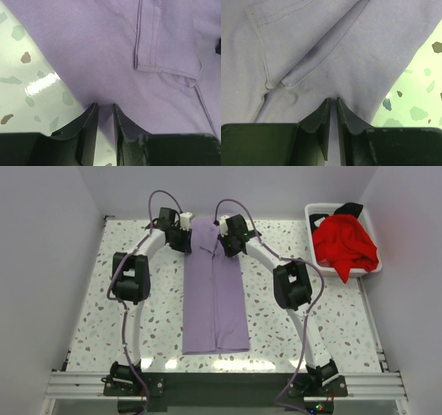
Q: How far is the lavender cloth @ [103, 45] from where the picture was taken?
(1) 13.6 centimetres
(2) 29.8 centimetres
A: (1) 13.6 centimetres
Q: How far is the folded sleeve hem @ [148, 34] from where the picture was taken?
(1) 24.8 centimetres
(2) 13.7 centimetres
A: (2) 13.7 centimetres
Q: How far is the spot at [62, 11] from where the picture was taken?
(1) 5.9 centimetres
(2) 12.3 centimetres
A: (2) 12.3 centimetres
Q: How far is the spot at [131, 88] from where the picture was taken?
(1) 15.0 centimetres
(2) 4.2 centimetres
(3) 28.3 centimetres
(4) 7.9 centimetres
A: (1) 15.0 centimetres
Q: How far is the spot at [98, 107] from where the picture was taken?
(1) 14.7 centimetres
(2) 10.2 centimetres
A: (1) 14.7 centimetres
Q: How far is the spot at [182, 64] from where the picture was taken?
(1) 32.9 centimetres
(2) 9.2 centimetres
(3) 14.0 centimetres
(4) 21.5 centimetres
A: (3) 14.0 centimetres
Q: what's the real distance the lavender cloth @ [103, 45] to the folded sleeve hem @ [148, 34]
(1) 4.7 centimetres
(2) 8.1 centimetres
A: (1) 4.7 centimetres
